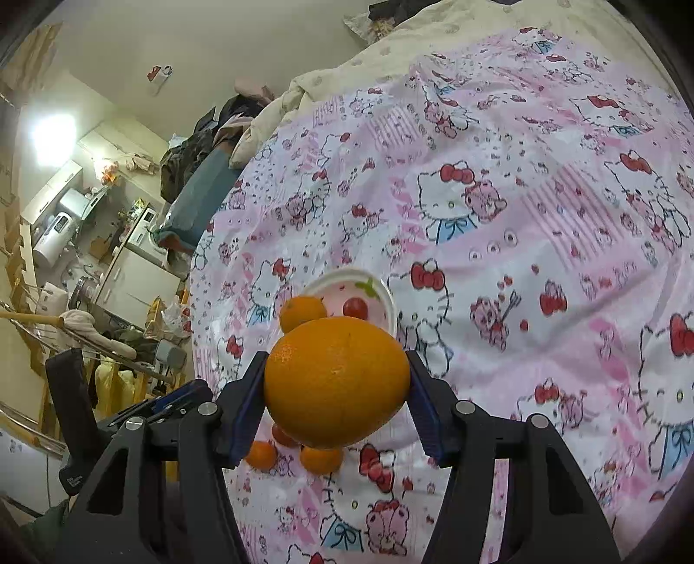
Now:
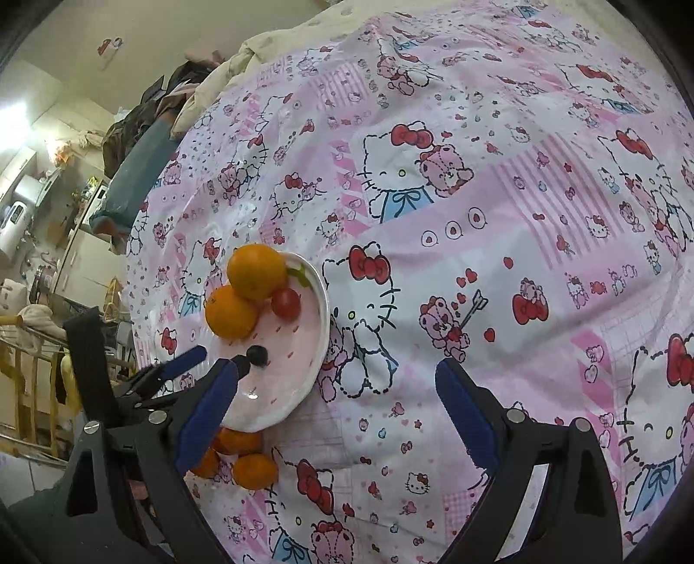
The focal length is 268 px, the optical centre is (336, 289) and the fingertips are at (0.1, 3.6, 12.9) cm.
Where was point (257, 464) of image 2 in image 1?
[319, 453]
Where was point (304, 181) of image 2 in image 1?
[368, 212]
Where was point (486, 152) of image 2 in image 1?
[516, 185]
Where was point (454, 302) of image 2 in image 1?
[496, 301]
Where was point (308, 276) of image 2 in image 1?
[375, 288]
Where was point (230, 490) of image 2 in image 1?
[286, 482]
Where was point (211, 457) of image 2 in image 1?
[270, 450]
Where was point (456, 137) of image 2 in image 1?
[492, 173]
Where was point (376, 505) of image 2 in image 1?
[434, 475]
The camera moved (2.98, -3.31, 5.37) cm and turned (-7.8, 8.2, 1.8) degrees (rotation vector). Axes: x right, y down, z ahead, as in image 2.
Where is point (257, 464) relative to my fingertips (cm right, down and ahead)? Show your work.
Match in image 1: (319, 453)
Lens distortion: too large to triangulate
Depth ~ 20.7 cm
Right of the camera ~ -7.5 cm
Down from the camera ~ 16.6 cm
From the fingertips = (right, down, depth) - fingertips = (-7.5, 16.6, 20.7) - (0.1, 3.6, 12.9) = (-7.6, 13.0, 7.8) cm
Between the fingers? no
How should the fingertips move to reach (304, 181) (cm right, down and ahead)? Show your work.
Match in image 1: (368, 212)
Lens distortion: too large to triangulate
Depth ~ 32.5 cm
Right of the camera ~ -4.1 cm
Down from the camera ~ -13.8 cm
From the fingertips = (right, down, depth) - fingertips = (-4.1, -13.8, 32.5) - (0.1, 3.6, 12.9) = (-4.2, -17.4, 19.6) cm
Between the fingers? no
